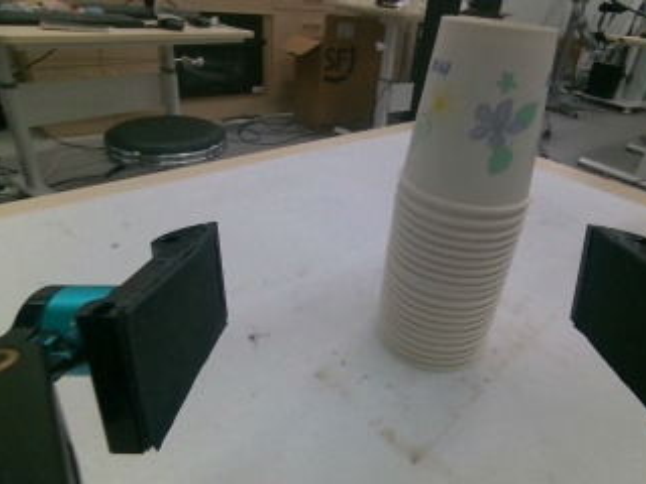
Prompt: If I'm looking through this camera, how far away is the surface at (291, 234)? (Unit: m)
Response: 0.39m

Prompt: Based on this photo, what's the distance between the surface at (154, 359) and the surface at (77, 130)? (Unit: m)
Response: 2.61m

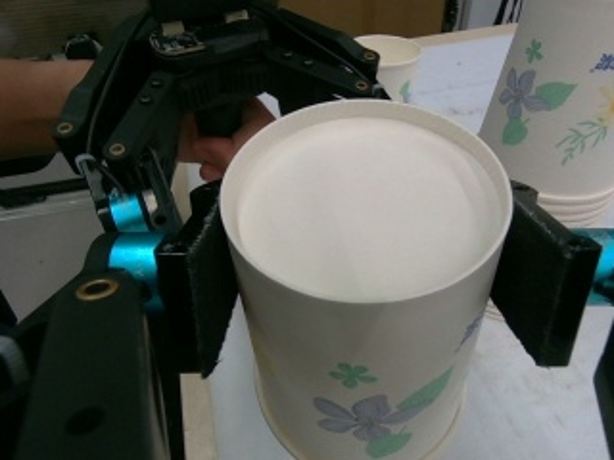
Prompt: If I'm looking through this camera, how far away is the surface at (39, 257)? (Unit: m)
Response: 1.18m

Prompt: Based on this photo, what's the distance between the surface at (39, 257) and the surface at (217, 146)? (Unit: m)
Response: 1.20m

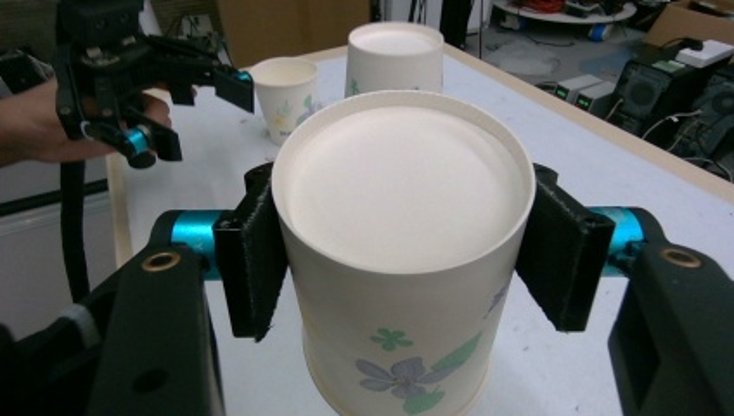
Prompt: If I'm looking through this camera, how far away is the surface at (489, 309)? (Unit: m)
Response: 0.09m

Prompt: Based on this photo, what's the distance between the surface at (489, 309) and the surface at (42, 252)? (Unit: m)
Response: 1.42m

